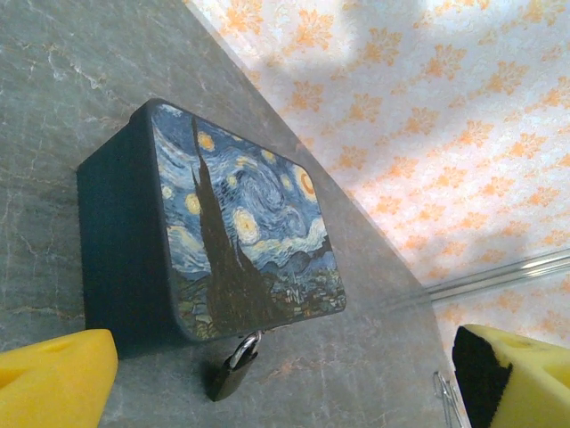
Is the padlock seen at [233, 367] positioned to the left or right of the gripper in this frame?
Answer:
Left
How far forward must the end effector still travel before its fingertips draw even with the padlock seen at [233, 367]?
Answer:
Approximately 8.7 centimetres
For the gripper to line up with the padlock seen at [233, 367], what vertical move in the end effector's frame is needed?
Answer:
11.1 centimetres down
